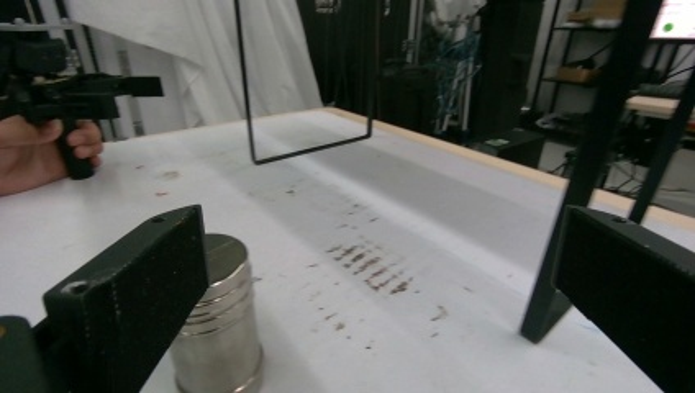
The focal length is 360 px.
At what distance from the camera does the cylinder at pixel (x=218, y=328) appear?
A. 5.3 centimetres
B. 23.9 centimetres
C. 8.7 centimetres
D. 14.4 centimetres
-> D. 14.4 centimetres
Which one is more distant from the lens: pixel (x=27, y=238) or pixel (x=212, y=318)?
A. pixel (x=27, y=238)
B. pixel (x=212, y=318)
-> A. pixel (x=27, y=238)
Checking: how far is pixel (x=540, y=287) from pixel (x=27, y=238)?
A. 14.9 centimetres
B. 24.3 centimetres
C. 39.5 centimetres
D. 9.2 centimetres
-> C. 39.5 centimetres
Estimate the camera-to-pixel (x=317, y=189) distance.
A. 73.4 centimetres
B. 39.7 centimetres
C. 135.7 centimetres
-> B. 39.7 centimetres
